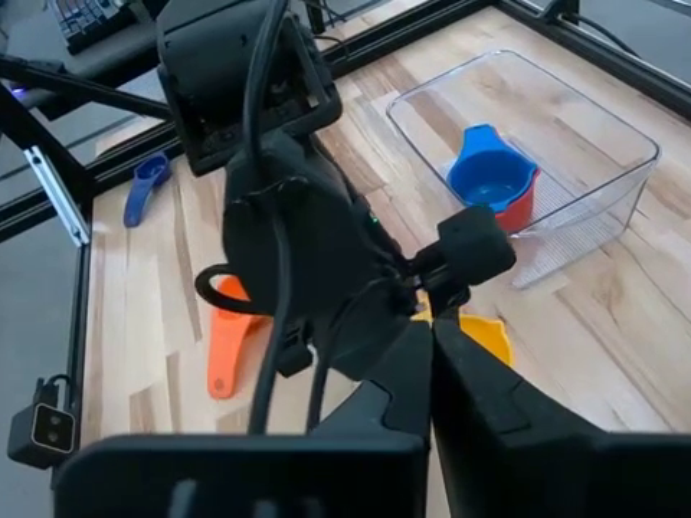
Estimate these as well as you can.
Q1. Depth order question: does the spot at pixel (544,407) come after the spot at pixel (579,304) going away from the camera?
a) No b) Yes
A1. a)

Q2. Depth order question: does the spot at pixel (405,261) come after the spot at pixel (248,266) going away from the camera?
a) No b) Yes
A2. b)

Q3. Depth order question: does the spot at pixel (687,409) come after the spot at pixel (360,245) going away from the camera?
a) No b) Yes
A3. b)

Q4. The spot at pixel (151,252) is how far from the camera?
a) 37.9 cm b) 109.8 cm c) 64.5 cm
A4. c)

